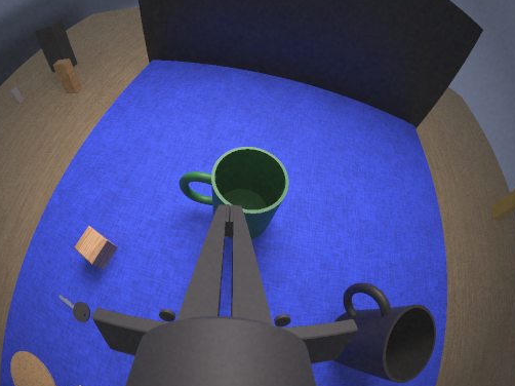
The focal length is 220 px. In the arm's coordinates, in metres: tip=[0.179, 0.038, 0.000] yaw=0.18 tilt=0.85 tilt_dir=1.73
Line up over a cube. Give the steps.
Cube: pixel (95, 247)
Spot straight below the gripper: (226, 240)
Offset right in the picture ≈ -0.142 m
Offset up in the picture ≈ -0.033 m
Picture right, in the arm's axes = (cos(yaw), sin(yaw)) = (cos(0.18), sin(0.18)) = (0.984, 0.179)
Picture up, in the arm's axes = (-sin(yaw), cos(yaw)) = (-0.179, 0.984)
Move = offset right * picture right + offset up * picture up = -0.142 * (0.984, 0.179) + (-0.033) * (-0.179, 0.984) = (-0.134, -0.058) m
Target = tip + move = (0.179, 0.038) + (-0.134, -0.058) = (0.045, -0.020) m
Distance to move = sqrt((-0.134)^2 + (-0.058)^2) = 0.146 m
Lined up before moving (within 0.02 m)? 0.146 >= 0.02, so no
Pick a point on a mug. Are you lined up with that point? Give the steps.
Mug: pixel (243, 185)
Spot straight below the gripper: (226, 240)
Offset right in the picture ≈ 0.018 m
Offset up in the picture ≈ 0.068 m
Picture right, in the arm's axes = (cos(yaw), sin(yaw)) = (cos(0.18), sin(0.18)) = (0.984, 0.179)
Picture up, in the arm's axes = (-sin(yaw), cos(yaw)) = (-0.179, 0.984)
Move = offset right * picture right + offset up * picture up = 0.018 * (0.984, 0.179) + 0.068 * (-0.179, 0.984) = (0.006, 0.070) m
Target = tip + move = (0.179, 0.038) + (0.006, 0.070) = (0.185, 0.108) m
Distance to move = sqrt(0.006^2 + 0.070^2) = 0.070 m
Lined up (within 0.02 m)? 0.070 >= 0.02, so no
